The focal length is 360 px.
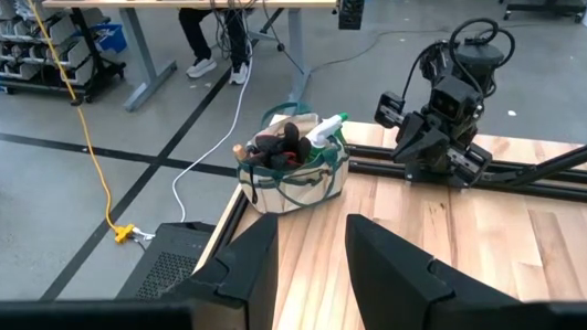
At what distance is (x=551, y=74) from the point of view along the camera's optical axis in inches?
105.09

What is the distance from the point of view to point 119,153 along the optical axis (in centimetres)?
225.4

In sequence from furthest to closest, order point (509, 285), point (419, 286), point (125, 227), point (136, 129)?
point (136, 129) > point (125, 227) > point (509, 285) > point (419, 286)

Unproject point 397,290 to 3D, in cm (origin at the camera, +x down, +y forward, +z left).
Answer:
(2.5, 7.0, -2.0)

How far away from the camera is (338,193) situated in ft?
2.397

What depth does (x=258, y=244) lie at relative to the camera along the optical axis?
3.23 inches

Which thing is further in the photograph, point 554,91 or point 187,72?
point 187,72

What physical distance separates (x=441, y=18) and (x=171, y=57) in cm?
263.5

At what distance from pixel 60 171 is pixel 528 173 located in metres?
2.390

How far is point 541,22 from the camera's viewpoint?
3365 mm

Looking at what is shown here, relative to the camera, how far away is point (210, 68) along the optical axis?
306.8 centimetres

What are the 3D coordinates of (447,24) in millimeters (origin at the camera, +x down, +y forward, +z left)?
(-1324, 3424, -1445)

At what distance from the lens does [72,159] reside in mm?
2227

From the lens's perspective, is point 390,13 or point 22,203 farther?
point 390,13

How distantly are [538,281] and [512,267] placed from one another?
40 mm

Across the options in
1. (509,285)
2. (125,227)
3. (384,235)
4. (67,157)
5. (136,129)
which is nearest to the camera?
(384,235)

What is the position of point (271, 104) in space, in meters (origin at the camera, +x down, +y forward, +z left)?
(-0.437, 2.586, 0.162)

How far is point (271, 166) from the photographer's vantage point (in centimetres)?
61.1

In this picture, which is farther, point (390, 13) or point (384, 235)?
point (390, 13)

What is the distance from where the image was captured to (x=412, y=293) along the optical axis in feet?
0.209

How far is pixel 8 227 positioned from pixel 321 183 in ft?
6.520

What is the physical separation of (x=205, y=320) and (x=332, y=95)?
2626mm

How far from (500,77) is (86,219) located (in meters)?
2.899
